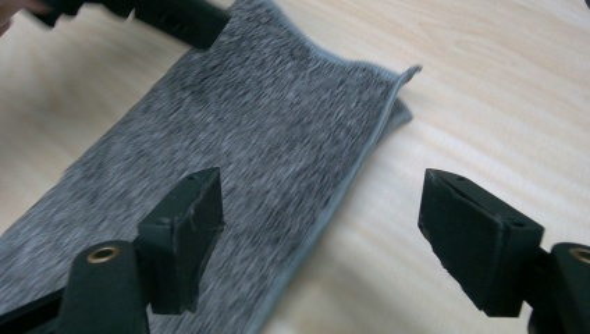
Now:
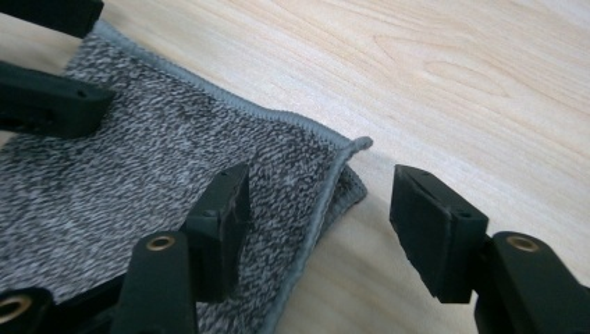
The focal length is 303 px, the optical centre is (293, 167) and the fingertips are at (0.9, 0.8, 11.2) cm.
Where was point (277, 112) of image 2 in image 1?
[353, 62]
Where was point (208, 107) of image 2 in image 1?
[305, 57]
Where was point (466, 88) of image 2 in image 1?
[485, 58]
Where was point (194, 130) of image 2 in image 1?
[296, 68]
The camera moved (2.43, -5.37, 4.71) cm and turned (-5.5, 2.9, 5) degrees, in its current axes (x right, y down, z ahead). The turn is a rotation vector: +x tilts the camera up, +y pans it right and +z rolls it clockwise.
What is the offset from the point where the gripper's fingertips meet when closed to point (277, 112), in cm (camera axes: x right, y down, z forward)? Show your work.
Match in image 1: (353, 62)
Lens distortion: small
Without the rotation = (353, 62) rotated by (5.5, -2.9, -5) degrees = (328, 25)
Shift in y = 25 - 112 = -87 px
Pixels from centre = 25 - 167 = -142 px
Depth = (focal length * move down - pixels from centre * move ahead) / shift = (303 * (-5.37) - (-142) * 4.71) / (-87) = (-1627.11 - (-668.82)) / (-87) = -958.29 / (-87) = 11.0 cm
Right of the camera = (x - centre x) * depth / focal length = (277 - 293) * 11.0 / 303 = -0.6 cm
Down from the camera = (y - centre y) * depth / focal length = (112 - 167) * 11.0 / 303 = -2.0 cm
From the fingertips = (right, down, depth) - fingertips = (-0.6, -2.0, 11.0) - (0.9, 0.8, 11.2) = (-1.5, -2.8, -0.2) cm
Would the fingertips close on that exact spot? no
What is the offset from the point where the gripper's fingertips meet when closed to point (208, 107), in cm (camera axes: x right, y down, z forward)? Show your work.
Match in image 1: (305, 57)
Lens distortion: small
Without the rotation = (305, 57) rotated by (5.5, -2.9, -5) degrees = (279, 23)
Shift in y = 23 - 107 = -84 px
Pixels from centre = 23 - 167 = -144 px
Depth = (focal length * move down - pixels from centre * move ahead) / shift = (303 * (-5.37) - (-144) * 4.71) / (-84) = (-1627.11 - (-678.24)) / (-84) = -948.87 / (-84) = 11.3 cm
Right of the camera = (x - centre x) * depth / focal length = (208 - 293) * 11.3 / 303 = -3.2 cm
Down from the camera = (y - centre y) * depth / focal length = (107 - 167) * 11.3 / 303 = -2.2 cm
From the fingertips = (right, down, depth) - fingertips = (-3.2, -2.2, 11.3) - (0.9, 0.8, 11.2) = (-4.1, -3.0, 0.1) cm
Would the fingertips close on that exact spot? no
